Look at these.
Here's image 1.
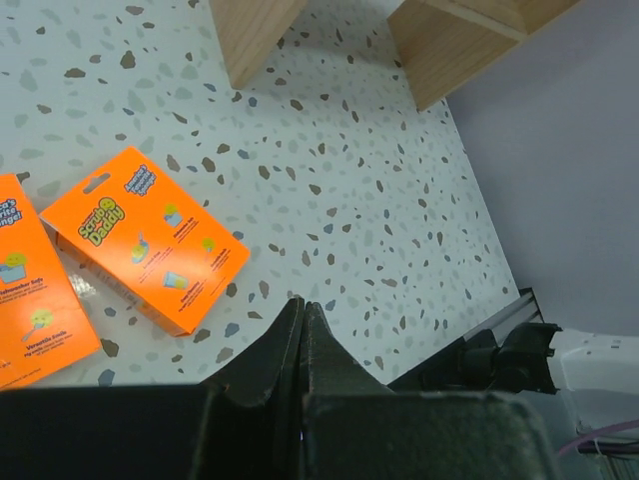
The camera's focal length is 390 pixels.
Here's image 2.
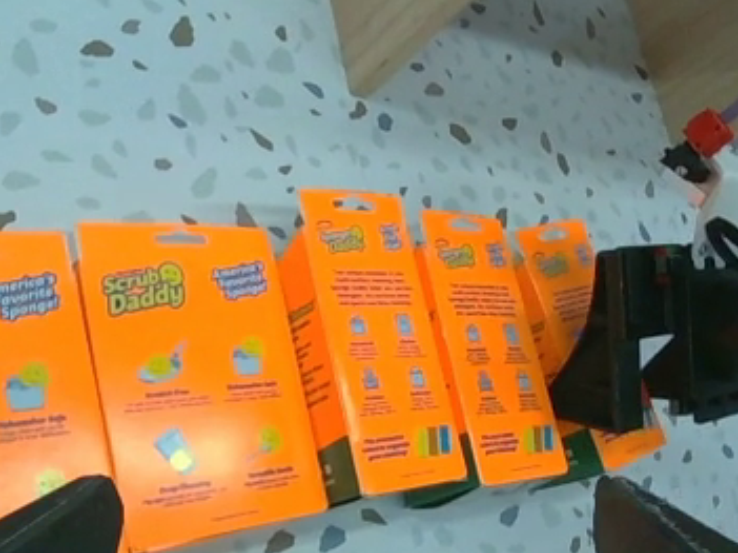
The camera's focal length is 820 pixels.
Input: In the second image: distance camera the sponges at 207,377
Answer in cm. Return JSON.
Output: {"value_cm": 38.6}
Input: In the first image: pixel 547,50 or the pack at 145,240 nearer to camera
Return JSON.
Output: {"value": "pack at 145,240"}
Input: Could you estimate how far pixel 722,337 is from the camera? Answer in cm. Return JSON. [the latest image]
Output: {"value_cm": 42.6}
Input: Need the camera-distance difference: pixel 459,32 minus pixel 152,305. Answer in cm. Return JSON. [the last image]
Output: {"value_cm": 28.9}
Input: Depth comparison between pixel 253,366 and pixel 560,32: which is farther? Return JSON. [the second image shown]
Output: {"value": "pixel 560,32"}
